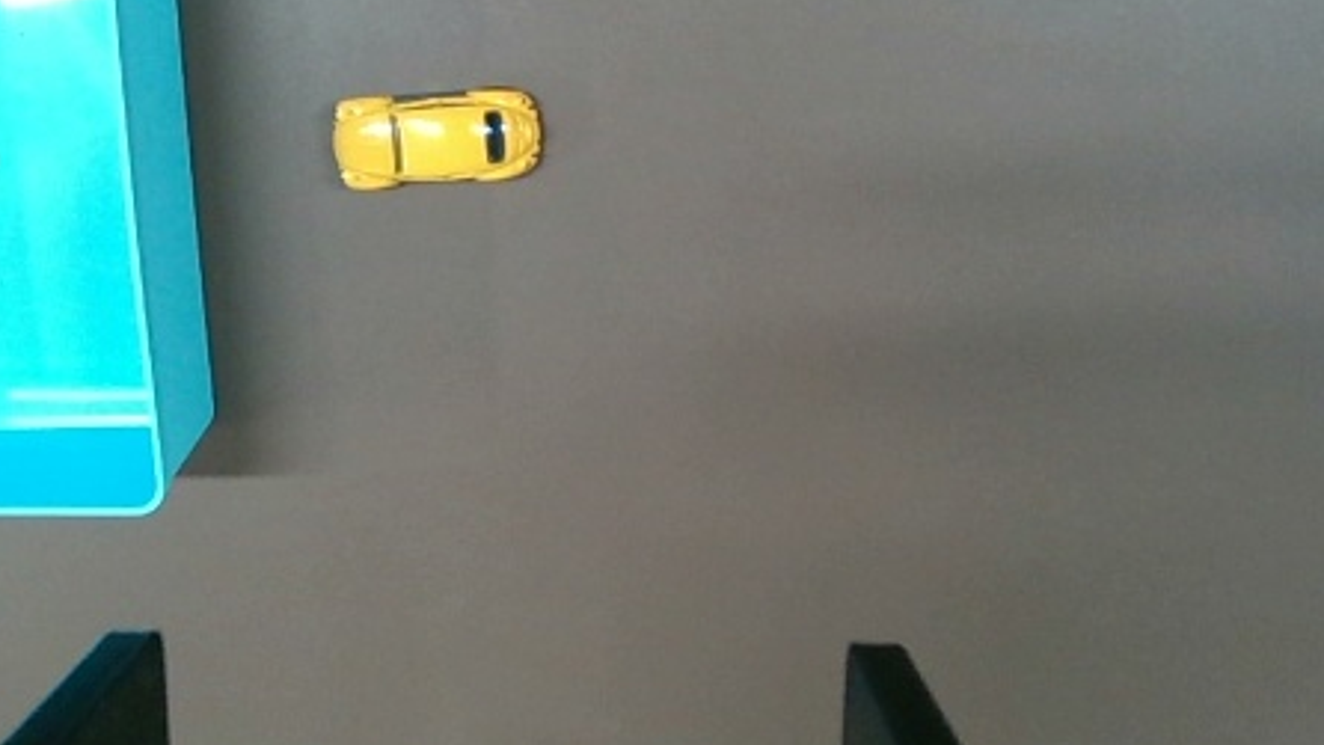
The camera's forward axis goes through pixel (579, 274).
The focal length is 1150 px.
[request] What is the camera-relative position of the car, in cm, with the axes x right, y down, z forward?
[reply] (-7.1, -6.5, 57.6)
